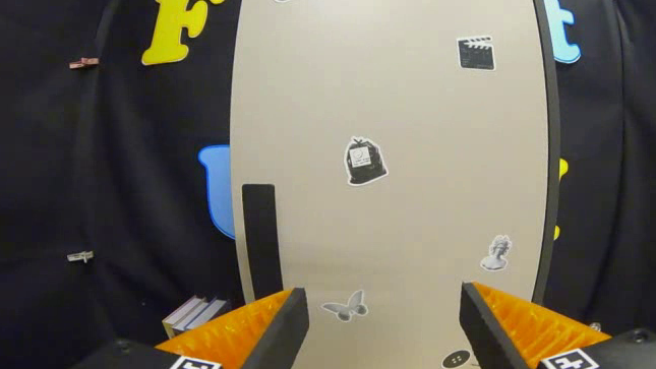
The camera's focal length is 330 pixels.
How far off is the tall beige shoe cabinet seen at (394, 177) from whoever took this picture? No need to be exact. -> The camera is 29 centimeters from the tall beige shoe cabinet seen at (394, 177).
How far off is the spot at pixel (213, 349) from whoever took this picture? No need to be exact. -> The camera is 10 centimeters from the spot at pixel (213, 349).
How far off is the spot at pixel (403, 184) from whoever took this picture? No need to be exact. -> The camera is 29 centimeters from the spot at pixel (403, 184).
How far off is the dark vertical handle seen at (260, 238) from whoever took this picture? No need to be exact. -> The camera is 30 centimeters from the dark vertical handle seen at (260, 238).
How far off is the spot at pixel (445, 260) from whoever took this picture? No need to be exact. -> The camera is 30 centimeters from the spot at pixel (445, 260).
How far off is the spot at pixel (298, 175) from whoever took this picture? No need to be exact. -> The camera is 30 centimeters from the spot at pixel (298, 175).
